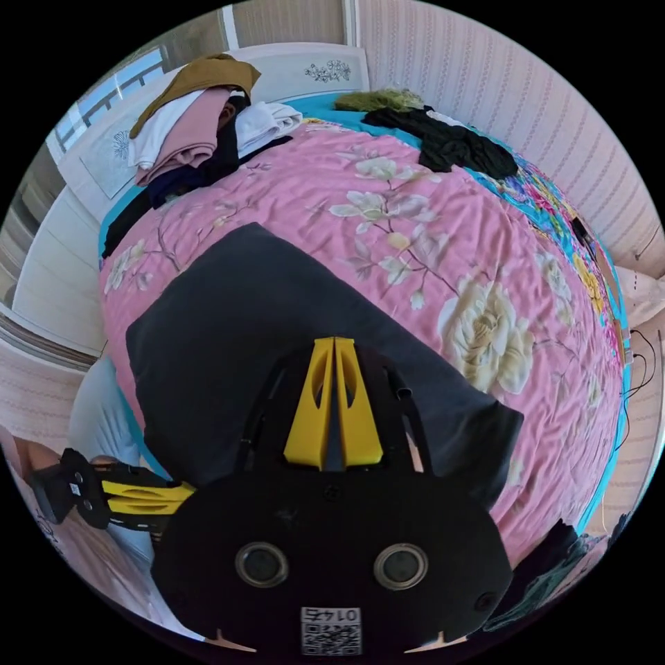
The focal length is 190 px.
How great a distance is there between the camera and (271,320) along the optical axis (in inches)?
7.44

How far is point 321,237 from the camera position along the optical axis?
231 mm

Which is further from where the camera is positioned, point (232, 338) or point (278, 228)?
point (278, 228)

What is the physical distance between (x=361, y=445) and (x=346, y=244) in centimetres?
22.8

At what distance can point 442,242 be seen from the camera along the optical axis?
228mm

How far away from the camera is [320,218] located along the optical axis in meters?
0.240

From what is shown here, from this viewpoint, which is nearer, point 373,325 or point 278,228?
point 373,325

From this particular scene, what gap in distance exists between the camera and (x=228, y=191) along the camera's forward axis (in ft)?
0.884

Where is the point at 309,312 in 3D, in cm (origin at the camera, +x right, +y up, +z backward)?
(-2.5, 2.7, -19.1)

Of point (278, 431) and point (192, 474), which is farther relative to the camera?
point (192, 474)

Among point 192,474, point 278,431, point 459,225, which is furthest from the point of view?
point 459,225

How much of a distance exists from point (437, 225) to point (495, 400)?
0.248 m

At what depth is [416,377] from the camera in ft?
0.577

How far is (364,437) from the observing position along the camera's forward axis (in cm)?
6.4

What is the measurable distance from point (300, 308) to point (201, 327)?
113 millimetres

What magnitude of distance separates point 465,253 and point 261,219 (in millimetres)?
294

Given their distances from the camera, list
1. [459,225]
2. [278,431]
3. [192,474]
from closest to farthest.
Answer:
[278,431] < [192,474] < [459,225]

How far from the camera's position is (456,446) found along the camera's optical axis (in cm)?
15.2

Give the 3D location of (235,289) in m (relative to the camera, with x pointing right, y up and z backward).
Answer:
(-0.109, 0.055, -0.197)

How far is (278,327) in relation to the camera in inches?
7.34

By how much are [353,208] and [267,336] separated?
0.714 feet

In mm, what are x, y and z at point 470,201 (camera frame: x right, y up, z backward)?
(241, 243, -239)

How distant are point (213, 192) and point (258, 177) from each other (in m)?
0.097
